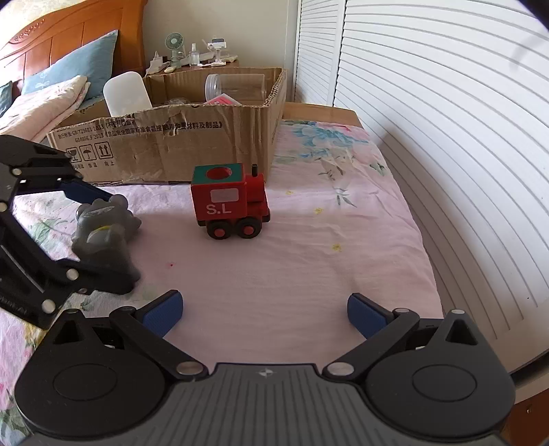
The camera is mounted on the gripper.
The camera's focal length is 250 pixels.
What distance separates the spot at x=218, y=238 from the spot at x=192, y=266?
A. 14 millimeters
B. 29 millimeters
B.
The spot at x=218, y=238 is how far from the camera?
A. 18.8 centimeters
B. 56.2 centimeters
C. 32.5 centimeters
A.
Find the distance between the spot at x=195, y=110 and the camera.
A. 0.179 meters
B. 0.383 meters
A.
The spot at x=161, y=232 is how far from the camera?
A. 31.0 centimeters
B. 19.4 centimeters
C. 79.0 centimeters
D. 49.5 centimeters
B.
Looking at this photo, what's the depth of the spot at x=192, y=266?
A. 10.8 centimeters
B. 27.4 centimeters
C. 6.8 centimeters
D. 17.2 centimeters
D.
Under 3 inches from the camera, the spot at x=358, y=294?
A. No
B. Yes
A.
